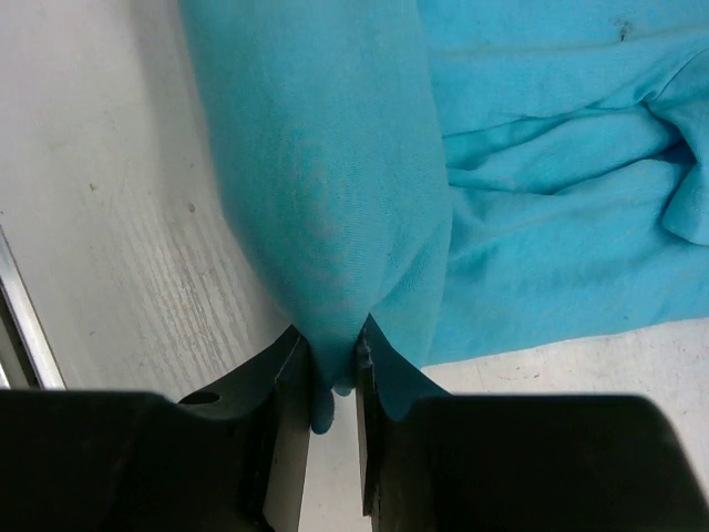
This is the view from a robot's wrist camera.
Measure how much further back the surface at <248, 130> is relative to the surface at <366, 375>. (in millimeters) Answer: Roughly 51 millimetres.
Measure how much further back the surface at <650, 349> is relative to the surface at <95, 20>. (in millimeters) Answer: Roughly 49 millimetres.
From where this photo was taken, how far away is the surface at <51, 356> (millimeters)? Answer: Roughly 171 millimetres from the viewpoint.
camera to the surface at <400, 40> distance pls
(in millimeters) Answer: Somewhere near 160 millimetres.
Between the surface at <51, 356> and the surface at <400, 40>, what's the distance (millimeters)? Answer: Roughly 183 millimetres in a straight line.
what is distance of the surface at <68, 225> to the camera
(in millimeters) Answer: It's roughly 167 millimetres from the lens.
